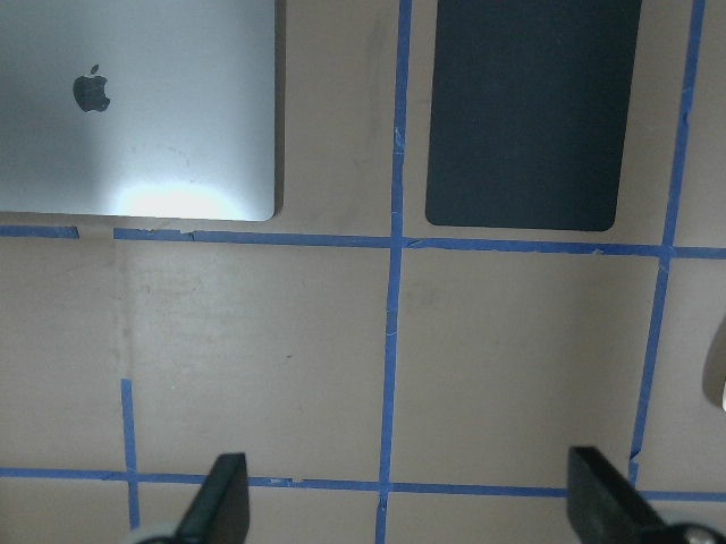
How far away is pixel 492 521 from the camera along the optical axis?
0.52 meters

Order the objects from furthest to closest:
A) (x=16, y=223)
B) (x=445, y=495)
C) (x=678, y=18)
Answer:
(x=445, y=495), (x=16, y=223), (x=678, y=18)

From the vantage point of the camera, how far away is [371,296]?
0.47 m

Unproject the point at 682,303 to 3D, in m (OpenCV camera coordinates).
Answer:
(0.285, 0.028, 0.474)

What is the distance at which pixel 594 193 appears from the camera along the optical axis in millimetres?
454

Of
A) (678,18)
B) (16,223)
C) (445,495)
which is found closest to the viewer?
(678,18)

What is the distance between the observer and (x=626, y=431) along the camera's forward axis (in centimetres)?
49.9

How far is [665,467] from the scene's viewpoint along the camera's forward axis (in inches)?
19.94

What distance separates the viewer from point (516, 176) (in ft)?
1.48

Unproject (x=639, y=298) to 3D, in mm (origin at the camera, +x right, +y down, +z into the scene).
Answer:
(246, 24, 473)

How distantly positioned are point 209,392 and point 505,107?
0.37 meters

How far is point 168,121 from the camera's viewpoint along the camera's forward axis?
17.31 inches

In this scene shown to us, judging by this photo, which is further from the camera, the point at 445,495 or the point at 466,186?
the point at 445,495

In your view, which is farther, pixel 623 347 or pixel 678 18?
pixel 623 347

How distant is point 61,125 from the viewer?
17.31 inches

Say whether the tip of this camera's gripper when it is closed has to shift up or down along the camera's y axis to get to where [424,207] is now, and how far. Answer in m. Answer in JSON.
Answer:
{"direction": "up", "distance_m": 0.113}

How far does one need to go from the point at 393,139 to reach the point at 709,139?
0.27 metres

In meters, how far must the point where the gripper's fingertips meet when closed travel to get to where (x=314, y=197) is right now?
0.33

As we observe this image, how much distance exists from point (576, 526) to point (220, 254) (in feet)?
1.27

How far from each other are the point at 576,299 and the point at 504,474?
0.600ft

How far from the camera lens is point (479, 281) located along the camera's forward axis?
0.47m

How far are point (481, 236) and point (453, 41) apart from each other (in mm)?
163

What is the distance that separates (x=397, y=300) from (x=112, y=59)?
312 mm

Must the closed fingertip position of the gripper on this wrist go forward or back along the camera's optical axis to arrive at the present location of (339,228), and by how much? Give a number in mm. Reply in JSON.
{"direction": "forward", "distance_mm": 303}

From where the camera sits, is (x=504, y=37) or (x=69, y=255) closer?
(x=504, y=37)

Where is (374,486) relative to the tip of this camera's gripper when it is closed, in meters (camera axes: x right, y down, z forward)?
(-0.003, 0.151, 0.353)

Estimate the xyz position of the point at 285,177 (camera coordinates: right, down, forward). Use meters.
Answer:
(-0.069, -0.082, 0.455)
